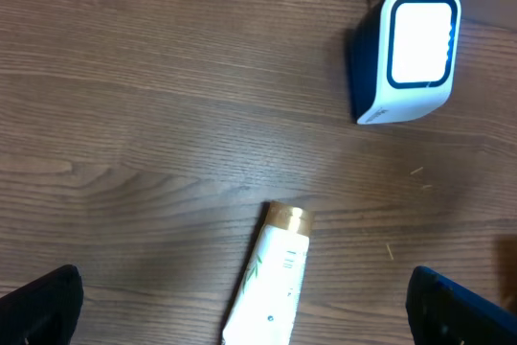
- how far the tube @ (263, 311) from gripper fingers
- 0.229 m
